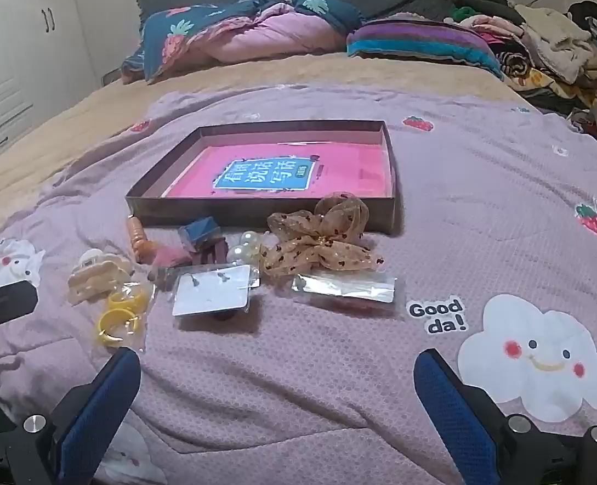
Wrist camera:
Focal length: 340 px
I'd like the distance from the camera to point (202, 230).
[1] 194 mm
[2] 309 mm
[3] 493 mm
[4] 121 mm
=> [2] 309 mm
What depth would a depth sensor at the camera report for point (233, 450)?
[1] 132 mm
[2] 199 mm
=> [2] 199 mm
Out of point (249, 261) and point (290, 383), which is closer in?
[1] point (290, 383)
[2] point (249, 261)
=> [1] point (290, 383)
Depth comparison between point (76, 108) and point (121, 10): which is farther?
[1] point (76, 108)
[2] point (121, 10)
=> [2] point (121, 10)
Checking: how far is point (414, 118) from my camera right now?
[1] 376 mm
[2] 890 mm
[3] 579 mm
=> [3] 579 mm
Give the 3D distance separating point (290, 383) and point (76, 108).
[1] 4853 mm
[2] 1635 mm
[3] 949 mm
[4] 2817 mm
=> [2] 1635 mm
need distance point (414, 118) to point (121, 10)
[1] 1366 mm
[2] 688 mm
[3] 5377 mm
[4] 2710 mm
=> [4] 2710 mm
